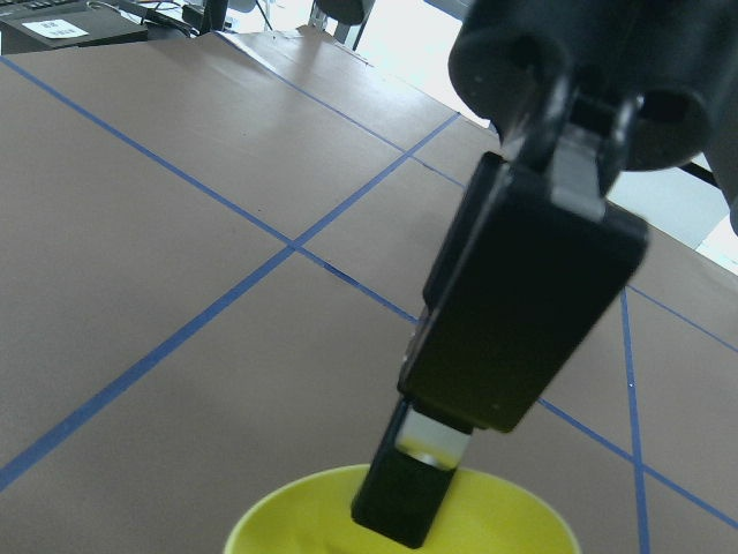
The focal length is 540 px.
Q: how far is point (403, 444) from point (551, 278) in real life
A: Around 6.4 cm.
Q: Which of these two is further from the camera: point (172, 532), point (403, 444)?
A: I'd go with point (172, 532).
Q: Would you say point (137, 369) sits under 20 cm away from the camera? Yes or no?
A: no
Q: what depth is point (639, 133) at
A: Depth: 12.8 cm.
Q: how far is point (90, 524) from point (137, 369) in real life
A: 10.8 cm or so.
